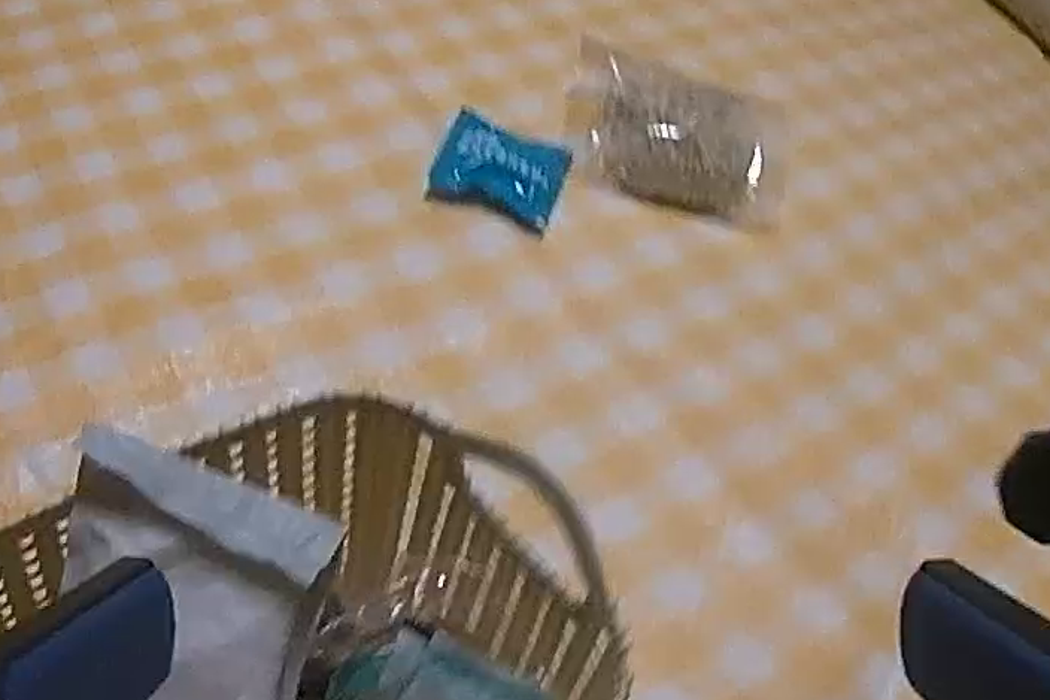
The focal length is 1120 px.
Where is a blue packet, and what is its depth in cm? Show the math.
Location: (492, 167)
Opposite edges: (438, 147), (558, 197)
Span in the image = √((558 - 438)² + (197 - 147)²) = 130 px
Actual span ≈ 6.6 cm
Distance from the camera = focal length · actual span / span in the image = 1120 · 6.6 / 130 = 56.9 cm
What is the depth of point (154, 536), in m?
0.294
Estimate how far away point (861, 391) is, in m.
0.519
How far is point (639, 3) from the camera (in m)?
0.713
